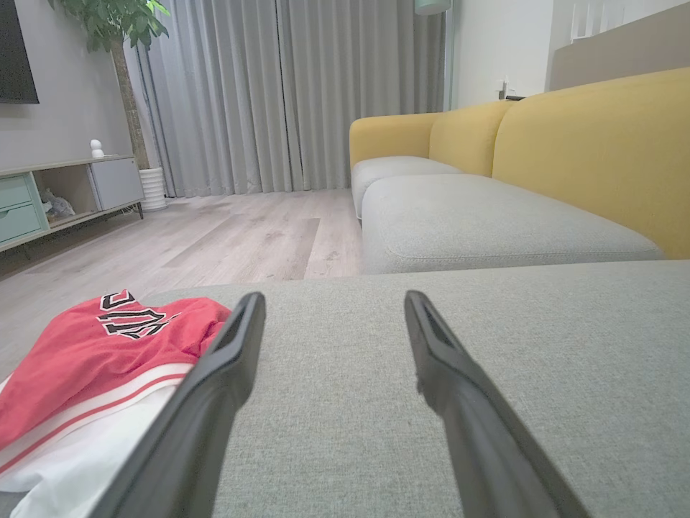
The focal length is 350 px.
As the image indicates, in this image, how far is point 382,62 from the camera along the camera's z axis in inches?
135.07

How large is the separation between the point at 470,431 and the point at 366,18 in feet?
12.982

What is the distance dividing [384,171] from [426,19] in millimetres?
2279

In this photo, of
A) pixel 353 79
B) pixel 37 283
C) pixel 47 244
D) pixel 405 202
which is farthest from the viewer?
pixel 353 79

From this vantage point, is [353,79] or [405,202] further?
[353,79]

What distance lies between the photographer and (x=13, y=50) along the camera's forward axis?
193.3 centimetres

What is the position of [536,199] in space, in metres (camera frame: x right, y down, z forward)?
(0.543, -0.168, 1.017)

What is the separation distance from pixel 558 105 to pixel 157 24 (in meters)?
2.935

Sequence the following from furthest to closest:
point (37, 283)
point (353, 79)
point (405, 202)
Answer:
point (353, 79) → point (37, 283) → point (405, 202)

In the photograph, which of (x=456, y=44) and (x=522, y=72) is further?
(x=456, y=44)

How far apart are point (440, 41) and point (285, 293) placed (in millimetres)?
3734

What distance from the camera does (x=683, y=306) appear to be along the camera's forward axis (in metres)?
0.346

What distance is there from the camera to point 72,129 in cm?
249.9

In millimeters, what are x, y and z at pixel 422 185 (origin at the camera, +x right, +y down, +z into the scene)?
(278, -262, 1291)

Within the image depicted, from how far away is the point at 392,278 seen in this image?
18.88 inches

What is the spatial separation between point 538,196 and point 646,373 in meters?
0.931

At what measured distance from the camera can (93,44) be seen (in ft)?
8.931

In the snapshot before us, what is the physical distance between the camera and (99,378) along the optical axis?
24.6cm

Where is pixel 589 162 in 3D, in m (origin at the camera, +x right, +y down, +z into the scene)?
(0.678, -0.267, 0.995)

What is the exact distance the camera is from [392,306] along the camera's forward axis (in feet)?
1.261

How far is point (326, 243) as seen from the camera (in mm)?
1930

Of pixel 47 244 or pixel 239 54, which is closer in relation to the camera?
pixel 47 244

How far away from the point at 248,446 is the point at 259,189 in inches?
148.17
